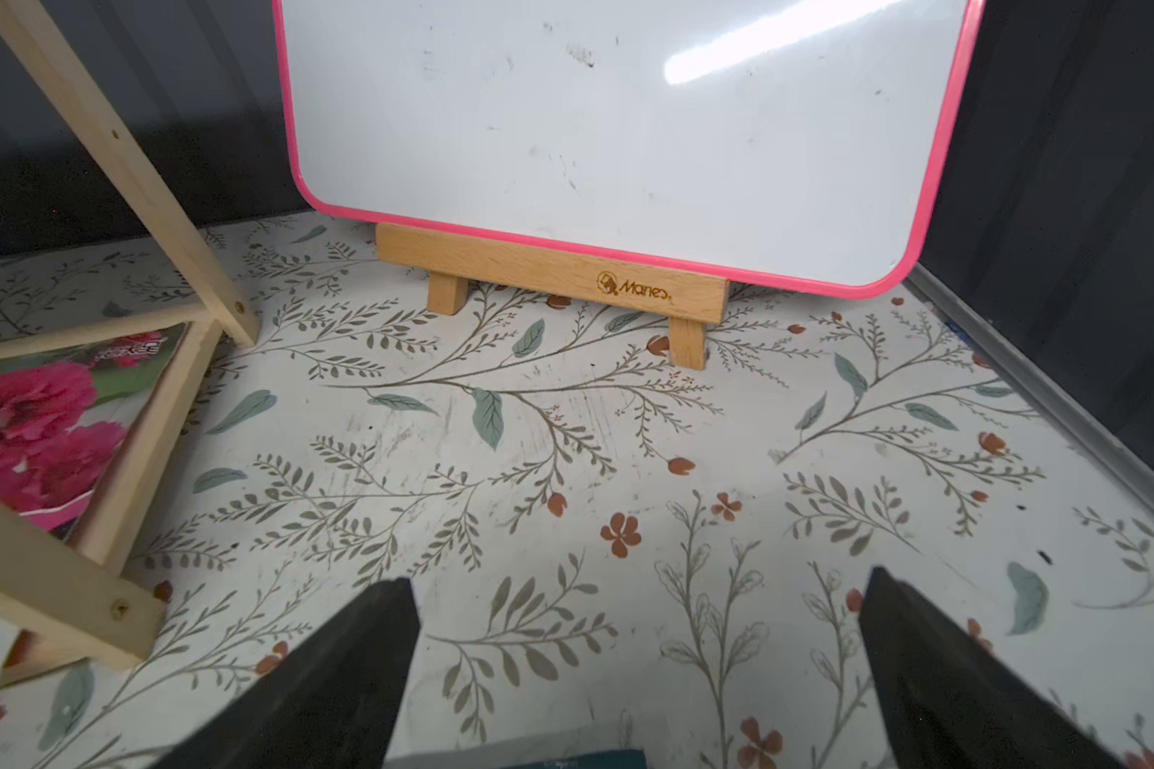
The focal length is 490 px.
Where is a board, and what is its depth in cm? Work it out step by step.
Location: (658, 86)
Endpoints: (284, 100), (958, 100)
Size in the image = 958 - 284 = 674 px
True size ≈ 35.2 cm
Depth = focal length · true size / size in the image = 490 · 35.2 / 674 = 25.6 cm
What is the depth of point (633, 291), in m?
0.244
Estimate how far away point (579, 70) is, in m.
0.241
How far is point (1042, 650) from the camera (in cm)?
17.7
